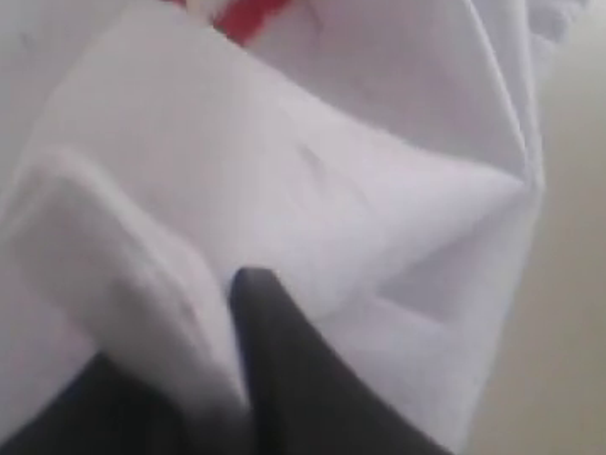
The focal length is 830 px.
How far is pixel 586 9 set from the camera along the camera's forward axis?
14.98 inches

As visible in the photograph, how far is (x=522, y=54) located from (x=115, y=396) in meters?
0.282

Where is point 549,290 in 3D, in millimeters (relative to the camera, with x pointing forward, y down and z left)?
(331, 23, -92)

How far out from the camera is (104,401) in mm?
90

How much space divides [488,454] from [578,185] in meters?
0.118

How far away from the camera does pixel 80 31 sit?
246mm

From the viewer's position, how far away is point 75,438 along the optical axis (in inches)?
3.14

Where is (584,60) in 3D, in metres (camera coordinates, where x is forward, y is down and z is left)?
(0.372, -0.073, -0.122)

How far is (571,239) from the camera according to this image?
343mm

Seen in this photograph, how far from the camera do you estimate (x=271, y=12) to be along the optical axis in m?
0.282

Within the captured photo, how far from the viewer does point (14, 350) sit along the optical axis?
8.74 inches

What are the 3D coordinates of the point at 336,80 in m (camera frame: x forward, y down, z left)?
(0.292, -0.052, -0.012)

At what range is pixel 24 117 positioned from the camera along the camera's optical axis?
0.769ft

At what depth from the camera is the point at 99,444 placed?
0.260ft
